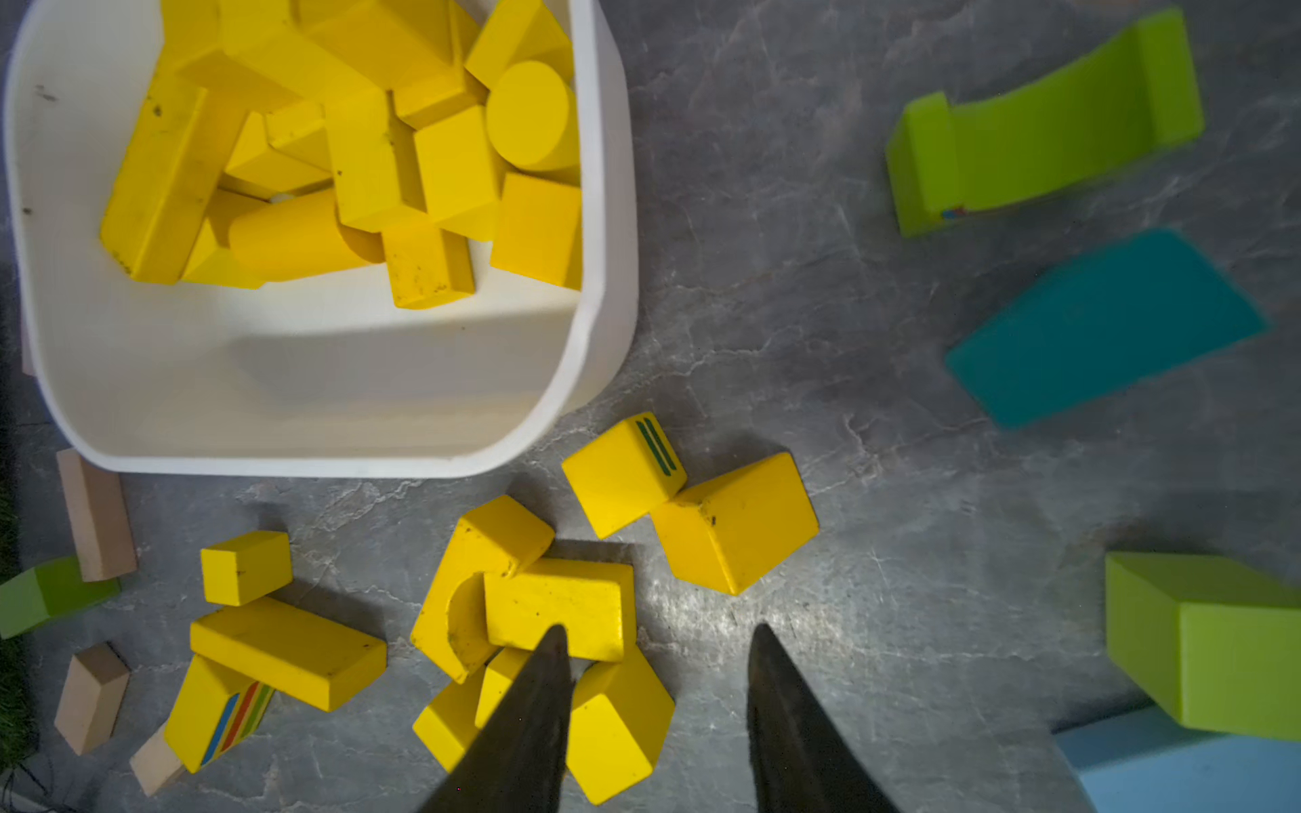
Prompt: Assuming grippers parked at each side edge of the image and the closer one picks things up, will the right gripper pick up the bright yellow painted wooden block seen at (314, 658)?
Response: no

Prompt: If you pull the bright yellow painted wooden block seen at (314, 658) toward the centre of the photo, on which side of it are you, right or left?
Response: right

